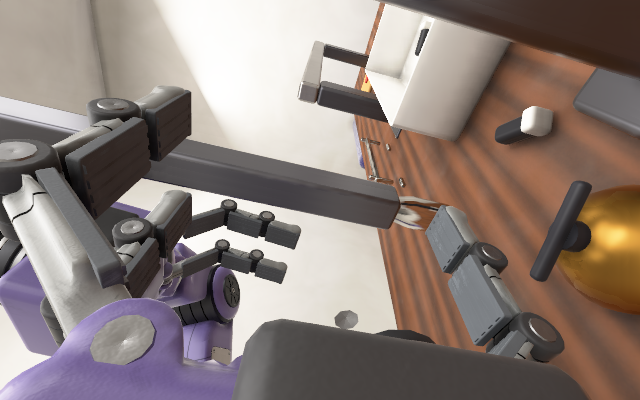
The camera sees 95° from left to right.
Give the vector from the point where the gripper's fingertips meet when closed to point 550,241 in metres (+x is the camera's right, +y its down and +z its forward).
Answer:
(0.129, 0.027, 0.009)

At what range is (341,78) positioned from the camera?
2.15 meters

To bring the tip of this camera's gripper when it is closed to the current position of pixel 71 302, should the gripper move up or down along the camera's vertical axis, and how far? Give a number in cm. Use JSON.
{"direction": "down", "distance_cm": 2.1}

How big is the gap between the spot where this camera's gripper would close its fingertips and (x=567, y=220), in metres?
0.13

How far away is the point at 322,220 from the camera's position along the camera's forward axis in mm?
2114

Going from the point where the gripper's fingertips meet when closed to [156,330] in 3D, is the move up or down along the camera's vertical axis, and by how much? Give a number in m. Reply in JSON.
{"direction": "down", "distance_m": 0.023}

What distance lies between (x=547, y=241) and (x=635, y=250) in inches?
1.33

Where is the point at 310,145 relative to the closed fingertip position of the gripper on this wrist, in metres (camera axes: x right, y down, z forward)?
(-0.078, -0.451, 2.307)

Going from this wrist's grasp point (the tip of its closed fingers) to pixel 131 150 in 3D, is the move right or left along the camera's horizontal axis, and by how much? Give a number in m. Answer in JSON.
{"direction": "left", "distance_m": 0.057}

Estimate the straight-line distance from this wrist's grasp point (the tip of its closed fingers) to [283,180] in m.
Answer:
0.05

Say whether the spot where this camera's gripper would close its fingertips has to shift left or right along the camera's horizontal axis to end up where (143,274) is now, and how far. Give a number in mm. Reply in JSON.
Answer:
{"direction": "left", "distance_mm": 71}

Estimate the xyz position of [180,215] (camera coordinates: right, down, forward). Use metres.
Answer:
(-0.069, 0.008, 0.146)

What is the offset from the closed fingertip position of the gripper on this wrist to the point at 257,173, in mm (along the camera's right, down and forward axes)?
(-39, -13, 37)

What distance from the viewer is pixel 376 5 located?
6.216 ft

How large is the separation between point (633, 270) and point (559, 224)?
0.04 m

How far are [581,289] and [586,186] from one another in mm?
62

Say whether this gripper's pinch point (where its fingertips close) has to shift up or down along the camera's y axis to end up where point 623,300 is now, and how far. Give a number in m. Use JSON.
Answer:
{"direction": "down", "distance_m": 0.056}

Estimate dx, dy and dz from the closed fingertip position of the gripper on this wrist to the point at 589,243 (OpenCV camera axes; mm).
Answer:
(144, 27, 2)

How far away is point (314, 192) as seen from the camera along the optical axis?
197mm

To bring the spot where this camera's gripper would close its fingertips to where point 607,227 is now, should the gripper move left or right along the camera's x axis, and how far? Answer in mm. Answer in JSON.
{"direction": "right", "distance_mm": 148}
